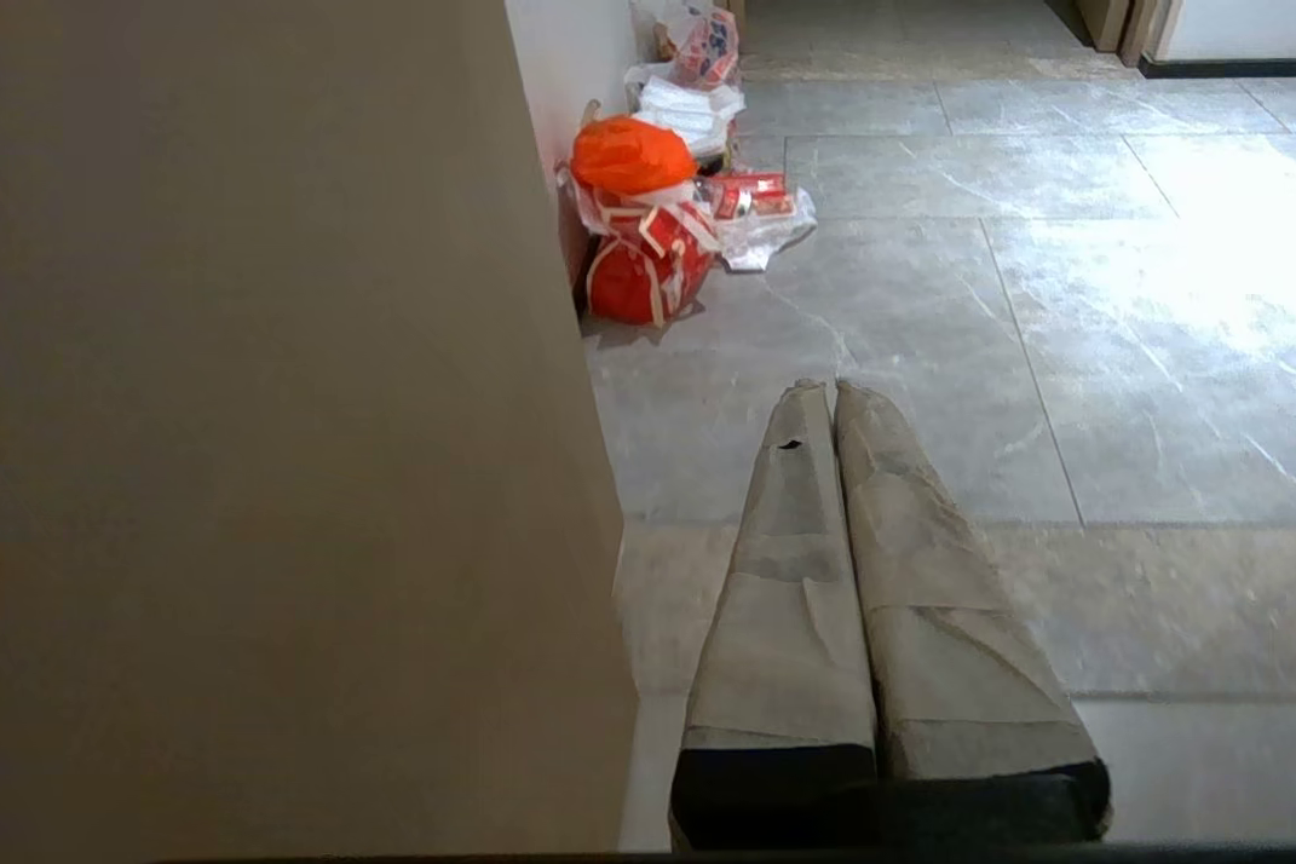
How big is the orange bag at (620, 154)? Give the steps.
Physical size ~ 19.2 cm
Endpoints: (575, 143), (695, 174)
Apparent size = sqrt((695 - 575)**2 + (174 - 143)**2) = 124 px
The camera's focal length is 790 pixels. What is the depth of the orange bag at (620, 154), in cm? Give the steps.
Distance from the camera = focal length * physical size / apparent size = 790 * 19.2 / 124 = 122.3 cm
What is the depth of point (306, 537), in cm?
28.8
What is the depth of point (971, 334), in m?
1.337
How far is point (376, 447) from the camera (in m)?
0.338
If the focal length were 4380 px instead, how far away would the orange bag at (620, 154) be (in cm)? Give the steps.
Distance from the camera = focal length * physical size / apparent size = 4380 * 19.2 / 124 = 678.2 cm
